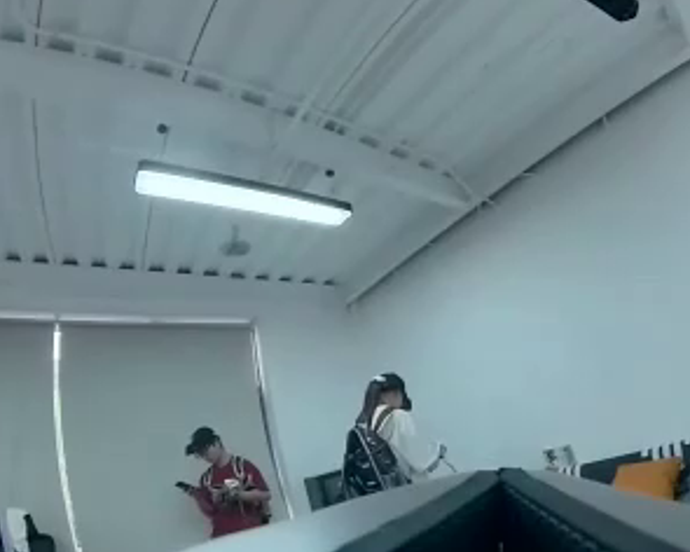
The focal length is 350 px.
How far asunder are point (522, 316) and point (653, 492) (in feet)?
4.682

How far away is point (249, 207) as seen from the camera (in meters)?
2.010

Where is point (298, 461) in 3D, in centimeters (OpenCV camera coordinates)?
(-51.7, 169.1, 319.5)

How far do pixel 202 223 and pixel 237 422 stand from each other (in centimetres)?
174.5

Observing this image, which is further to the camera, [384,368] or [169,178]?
[384,368]

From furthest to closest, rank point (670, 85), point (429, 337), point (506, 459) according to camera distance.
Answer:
point (429, 337), point (506, 459), point (670, 85)

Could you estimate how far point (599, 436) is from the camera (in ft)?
5.377

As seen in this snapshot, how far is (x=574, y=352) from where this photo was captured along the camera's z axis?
186.3 centimetres

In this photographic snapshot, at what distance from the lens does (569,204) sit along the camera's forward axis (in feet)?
6.501

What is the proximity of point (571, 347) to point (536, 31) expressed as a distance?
1911 mm

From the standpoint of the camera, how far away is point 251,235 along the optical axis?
2985mm

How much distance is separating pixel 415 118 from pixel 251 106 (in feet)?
3.009

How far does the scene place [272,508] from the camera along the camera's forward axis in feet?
9.883

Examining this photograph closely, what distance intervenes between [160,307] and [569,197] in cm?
342.7

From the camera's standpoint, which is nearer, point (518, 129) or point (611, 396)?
point (611, 396)

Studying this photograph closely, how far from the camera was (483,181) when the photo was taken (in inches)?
96.77

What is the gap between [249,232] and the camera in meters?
2.949

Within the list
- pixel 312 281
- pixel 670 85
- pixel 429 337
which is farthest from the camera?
pixel 312 281

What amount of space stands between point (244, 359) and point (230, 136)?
2.311 metres

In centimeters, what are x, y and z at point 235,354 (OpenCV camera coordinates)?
(-106.6, 72.7, 351.4)

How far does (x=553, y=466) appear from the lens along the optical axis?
1.888 m

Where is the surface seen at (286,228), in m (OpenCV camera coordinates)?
(-0.472, -0.380, 2.973)
